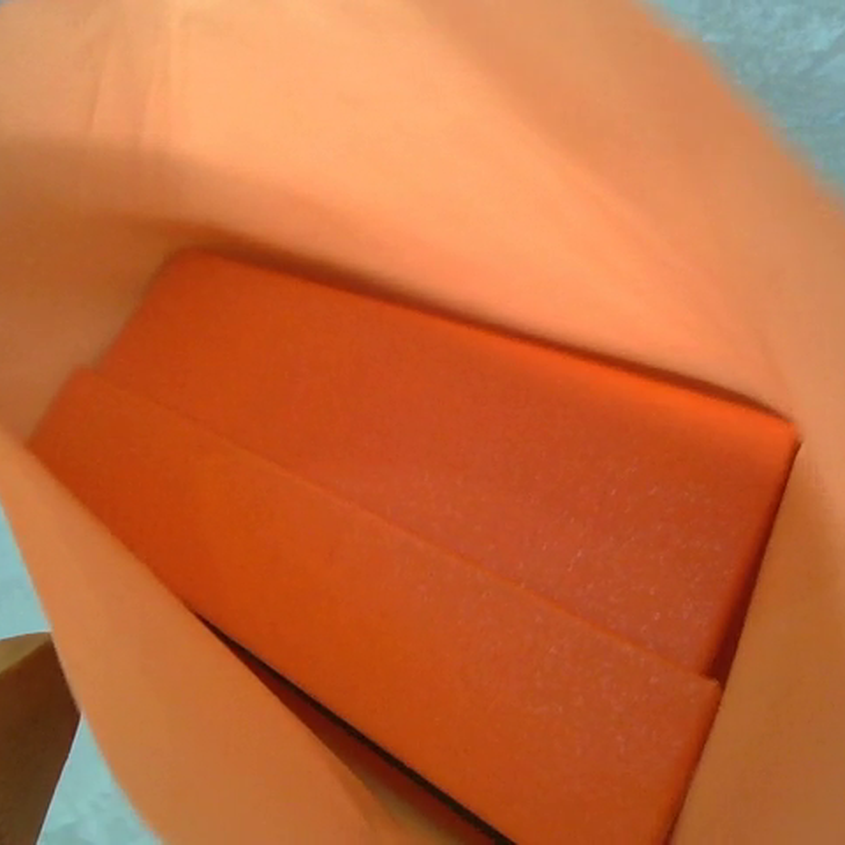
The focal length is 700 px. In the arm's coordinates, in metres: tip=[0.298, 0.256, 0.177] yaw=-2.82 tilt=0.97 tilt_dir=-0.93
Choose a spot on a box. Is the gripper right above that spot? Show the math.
Box: pixel (439, 548)
Where the gripper would land: (446, 673)
Error right in the picture ≈ -0.001 m
Error up in the picture ≈ 0.018 m
Picture right, in the arm's axes = (cos(yaw), sin(yaw)) = (cos(-2.82), sin(-2.82)) = (-0.949, -0.316)
Picture up, in the arm's axes = (-sin(yaw), cos(yaw)) = (0.316, -0.949)
Move = error right * picture right + error up * picture up = -0.001 * (-0.949, -0.316) + 0.018 * (0.316, -0.949) = (0.007, -0.017) m
New position = tip + move = (0.298, 0.256) + (0.007, -0.017) = (0.305, 0.239) m
Distance to move = sqrt(0.007^2 + (-0.017)^2) = 0.018 m
Lined up (within 0.02 m)? 0.018 < 0.02, so yes
